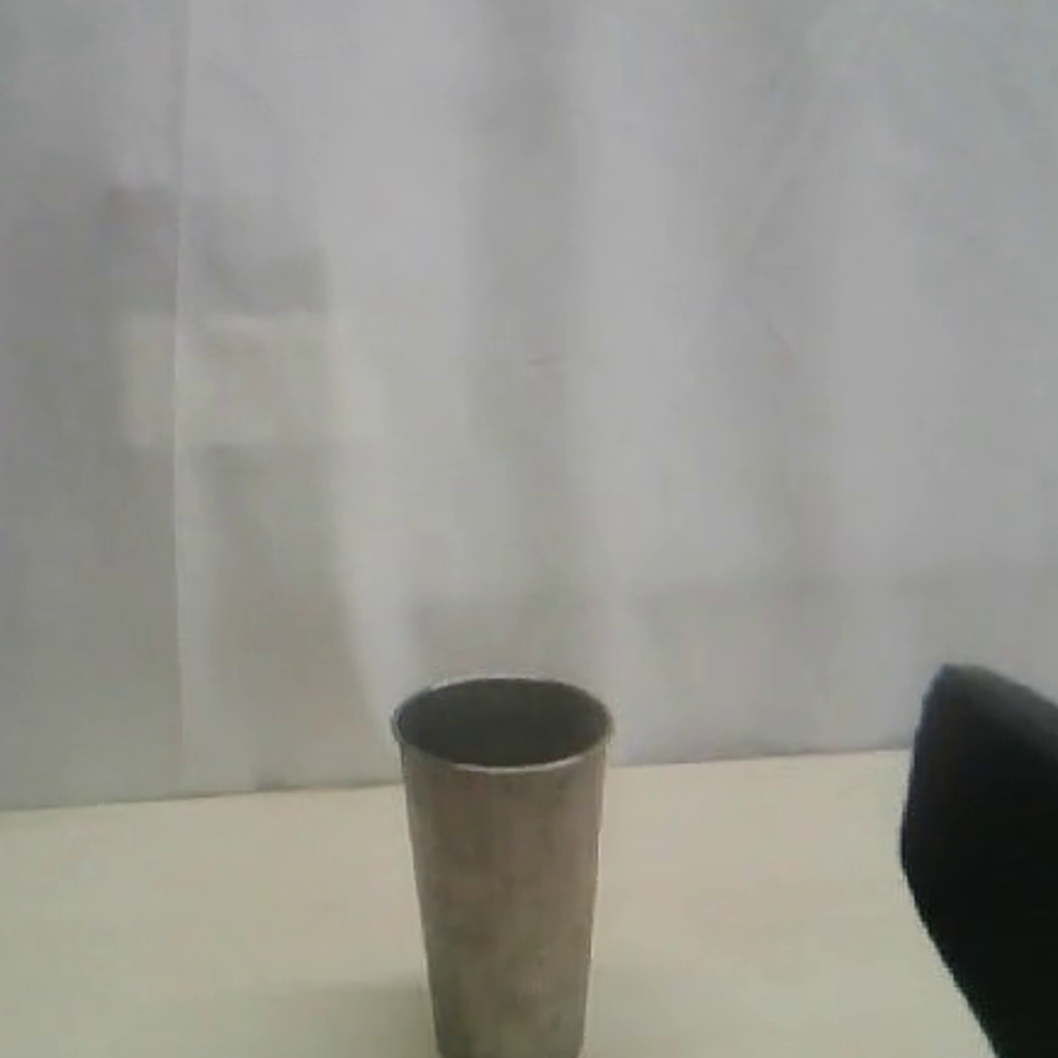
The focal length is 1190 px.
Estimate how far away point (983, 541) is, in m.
0.737
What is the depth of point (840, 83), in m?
0.673
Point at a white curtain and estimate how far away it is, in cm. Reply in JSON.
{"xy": [597, 336], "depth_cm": 69.0}
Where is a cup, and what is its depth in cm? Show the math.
Pixel: (504, 879)
Edges: (417, 884), (597, 884)
Size in the image = 597 − 417 = 180 px
Real size ≈ 7.2 cm
Depth = focal length × real size ÷ size in the image = 1190 × 7.2 ÷ 180 = 47.6 cm
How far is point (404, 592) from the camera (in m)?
0.710
